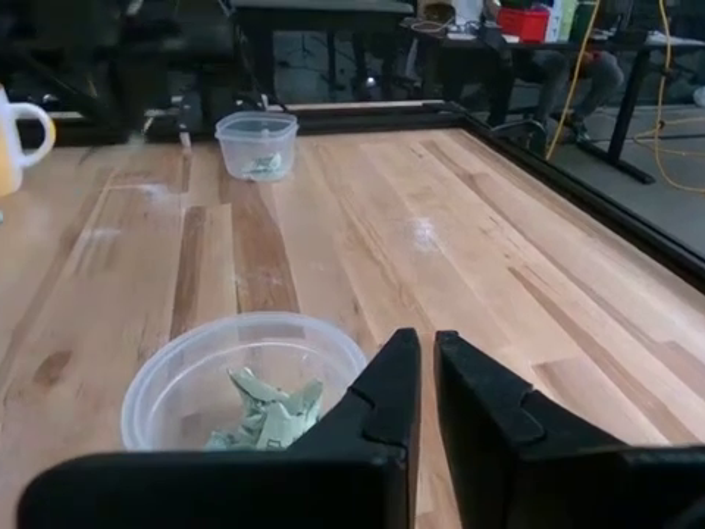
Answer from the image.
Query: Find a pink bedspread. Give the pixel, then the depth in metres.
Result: No pink bedspread in view, so I can't say.
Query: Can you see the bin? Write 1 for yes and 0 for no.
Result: 1
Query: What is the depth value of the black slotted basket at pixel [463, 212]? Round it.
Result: I don't see the black slotted basket anywhere in the frame.
